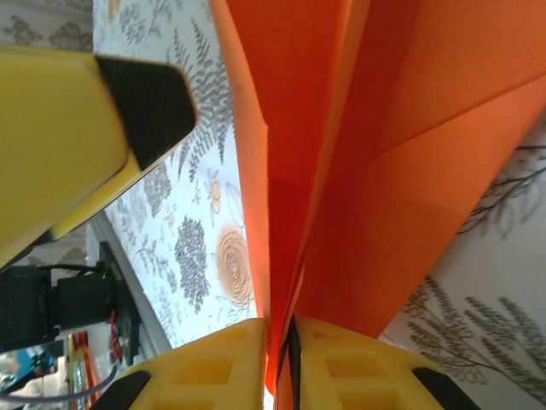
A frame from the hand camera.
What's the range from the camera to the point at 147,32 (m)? That's 0.279m.
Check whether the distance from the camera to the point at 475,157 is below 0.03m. nope
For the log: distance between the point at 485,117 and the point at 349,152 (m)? ~0.034m
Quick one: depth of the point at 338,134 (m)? Roughly 0.096m.
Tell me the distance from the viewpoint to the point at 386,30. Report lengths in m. 0.083m from the camera.
